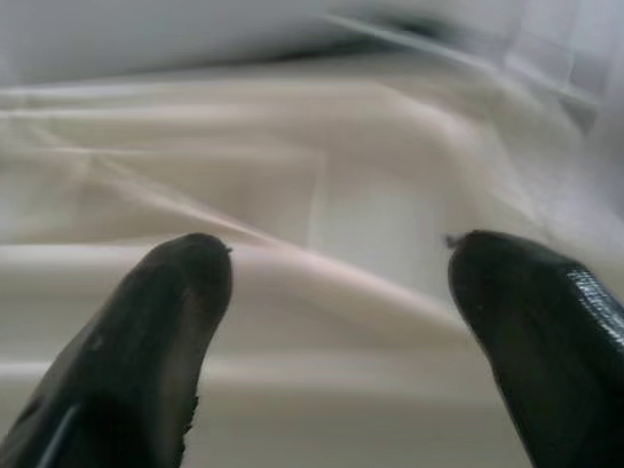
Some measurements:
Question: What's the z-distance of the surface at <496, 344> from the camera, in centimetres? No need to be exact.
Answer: 8 centimetres

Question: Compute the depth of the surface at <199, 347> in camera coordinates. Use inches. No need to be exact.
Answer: 3 inches

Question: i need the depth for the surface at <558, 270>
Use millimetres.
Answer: 72 millimetres

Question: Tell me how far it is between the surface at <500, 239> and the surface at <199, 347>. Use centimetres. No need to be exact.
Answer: 6 centimetres

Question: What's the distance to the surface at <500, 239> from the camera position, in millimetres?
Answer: 91 millimetres

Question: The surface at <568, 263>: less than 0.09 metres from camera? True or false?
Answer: True

